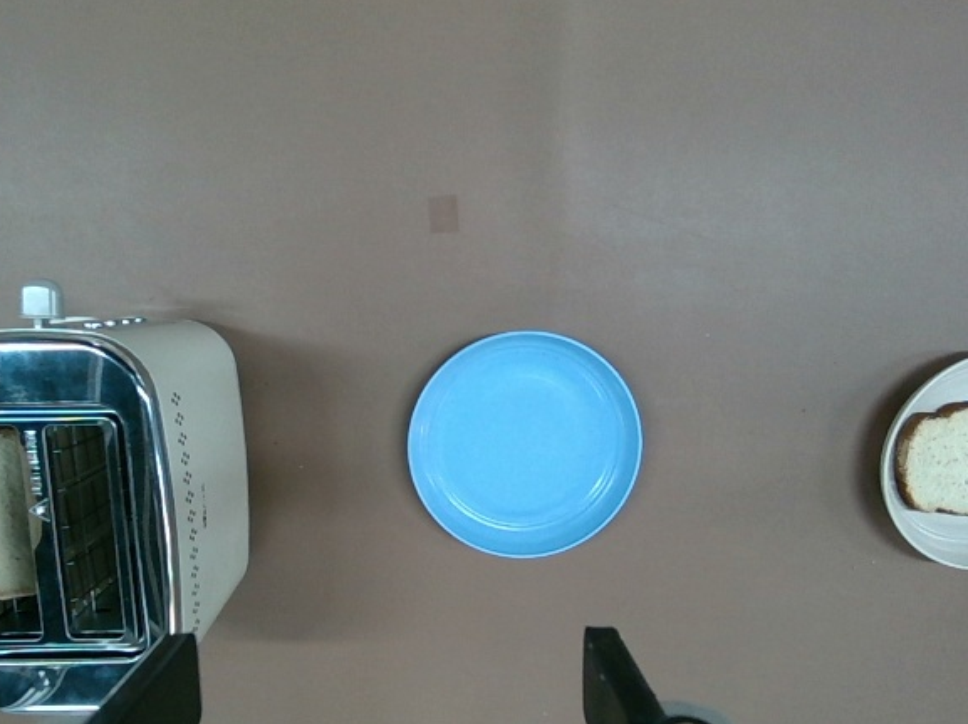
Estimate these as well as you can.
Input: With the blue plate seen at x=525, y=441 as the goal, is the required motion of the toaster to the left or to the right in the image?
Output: right
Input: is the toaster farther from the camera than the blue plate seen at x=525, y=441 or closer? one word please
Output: closer
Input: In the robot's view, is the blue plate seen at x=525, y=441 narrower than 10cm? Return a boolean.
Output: False
